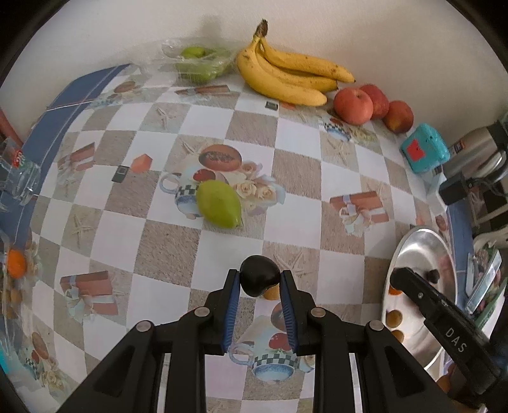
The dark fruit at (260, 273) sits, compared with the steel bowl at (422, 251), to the left in the photo.
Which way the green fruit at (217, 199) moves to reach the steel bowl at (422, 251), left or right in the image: right.
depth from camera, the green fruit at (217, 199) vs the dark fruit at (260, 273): farther
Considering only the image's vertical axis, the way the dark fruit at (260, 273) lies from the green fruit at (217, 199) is down.
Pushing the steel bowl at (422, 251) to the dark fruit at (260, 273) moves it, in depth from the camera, closer
